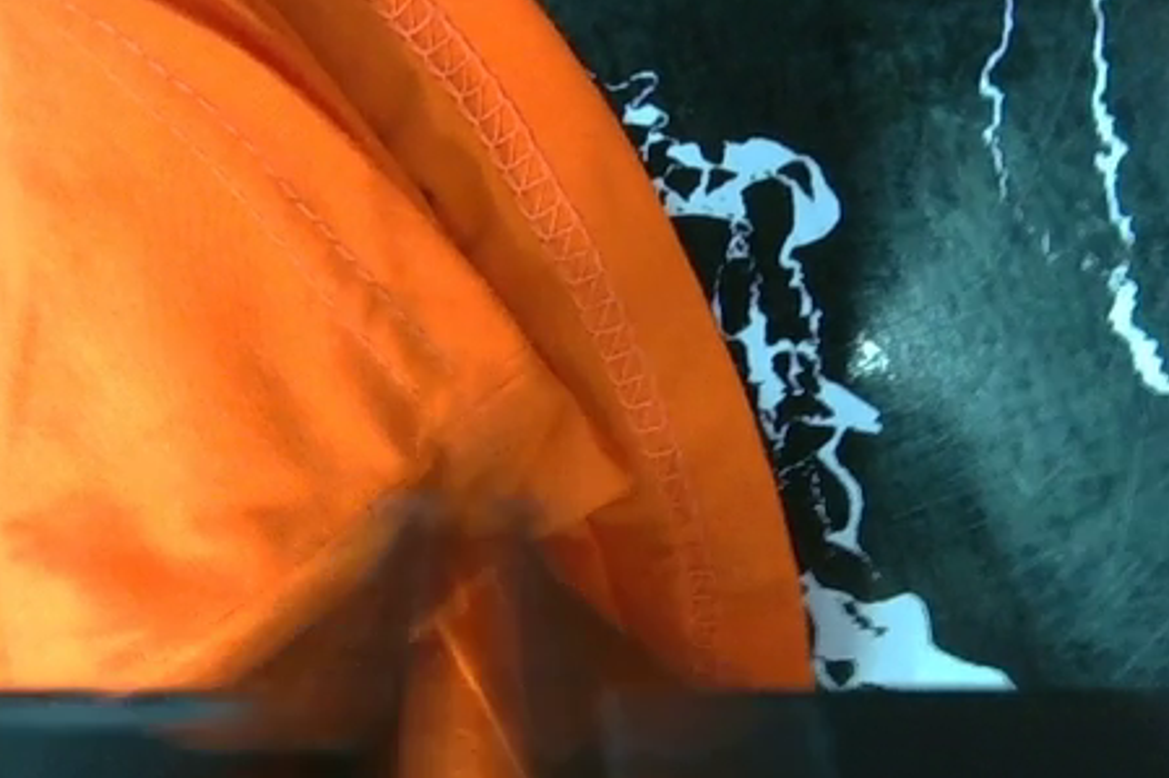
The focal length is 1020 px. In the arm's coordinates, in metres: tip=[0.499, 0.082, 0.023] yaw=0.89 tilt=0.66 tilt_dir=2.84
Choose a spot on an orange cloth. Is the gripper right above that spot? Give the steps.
Orange cloth: at (272, 232)
Spot straight below the gripper: (459, 518)
Error right in the picture ~ -0.020 m
Error up in the picture ~ 0.043 m
Picture right, in the arm's axes = (cos(yaw), sin(yaw)) = (cos(0.89), sin(0.89)) = (0.629, 0.777)
Picture up, in the arm's axes = (-sin(yaw), cos(yaw)) = (-0.777, 0.629)
Move = error right * picture right + error up * picture up = -0.020 * (0.629, 0.777) + 0.043 * (-0.777, 0.629) = (-0.046, 0.012) m
New position = tip + move = (0.499, 0.082) + (-0.046, 0.012) = (0.453, 0.094) m
Distance to move = sqrt((-0.046)**2 + 0.012**2) = 0.048 m
Lined up (within 0.02 m)? 0.048 >= 0.02, so no
